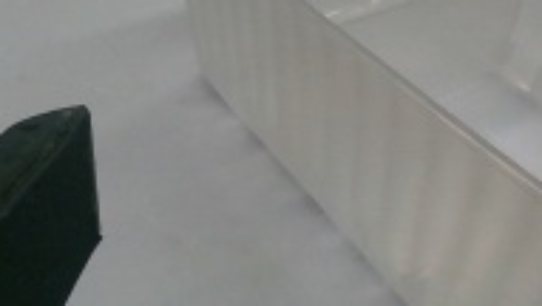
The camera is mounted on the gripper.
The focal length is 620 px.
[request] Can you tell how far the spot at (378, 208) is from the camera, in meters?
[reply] About 0.192 meters
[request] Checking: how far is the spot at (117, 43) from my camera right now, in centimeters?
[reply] About 31.7 centimeters
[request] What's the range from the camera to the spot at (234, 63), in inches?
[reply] About 9.8 inches
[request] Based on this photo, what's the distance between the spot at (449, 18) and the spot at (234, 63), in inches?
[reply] About 3.6 inches
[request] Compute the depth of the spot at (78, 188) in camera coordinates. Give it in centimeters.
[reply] About 9.1 centimeters
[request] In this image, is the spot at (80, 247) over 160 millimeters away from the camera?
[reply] No
